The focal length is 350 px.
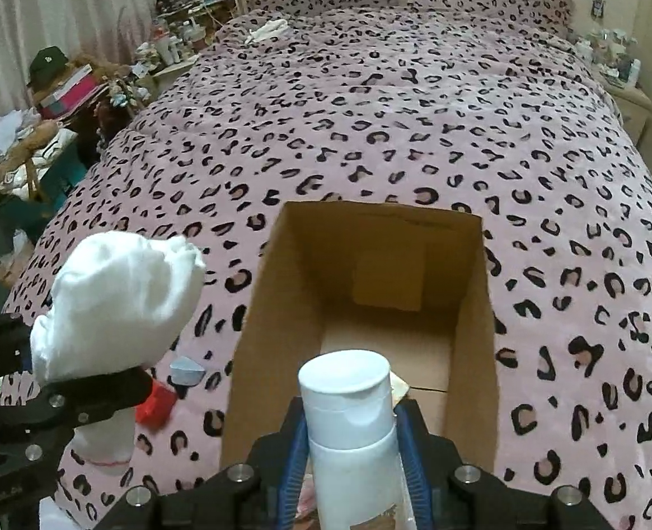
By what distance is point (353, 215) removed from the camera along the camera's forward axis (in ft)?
0.899

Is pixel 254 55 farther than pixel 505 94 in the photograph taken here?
Yes

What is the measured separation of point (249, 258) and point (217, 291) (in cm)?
5.8

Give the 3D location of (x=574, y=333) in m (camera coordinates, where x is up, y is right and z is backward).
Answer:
(-0.063, 0.258, -0.285)

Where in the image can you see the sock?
[113,304]

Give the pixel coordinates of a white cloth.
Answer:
(270,30)

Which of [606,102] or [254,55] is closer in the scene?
[606,102]

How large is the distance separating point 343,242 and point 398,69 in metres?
0.593

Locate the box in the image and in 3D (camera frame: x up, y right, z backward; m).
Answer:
[247, 354], at (-0.062, -0.056, -0.233)

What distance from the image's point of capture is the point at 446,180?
442mm

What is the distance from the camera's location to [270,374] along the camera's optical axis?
257mm

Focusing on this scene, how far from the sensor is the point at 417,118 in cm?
54.1

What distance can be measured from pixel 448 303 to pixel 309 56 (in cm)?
79.6

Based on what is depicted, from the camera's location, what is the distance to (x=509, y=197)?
40.8 centimetres

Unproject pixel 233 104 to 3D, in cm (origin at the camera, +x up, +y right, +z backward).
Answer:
(37.1, -21.3, -70.8)

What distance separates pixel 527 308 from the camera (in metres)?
0.314

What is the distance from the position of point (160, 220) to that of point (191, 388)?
29.7cm

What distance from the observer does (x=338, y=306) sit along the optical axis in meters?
0.358

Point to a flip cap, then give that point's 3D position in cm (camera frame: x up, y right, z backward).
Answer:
(353, 444), at (-5.7, 0.8, -9.9)

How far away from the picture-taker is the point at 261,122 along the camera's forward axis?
0.623 m

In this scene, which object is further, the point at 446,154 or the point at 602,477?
the point at 446,154
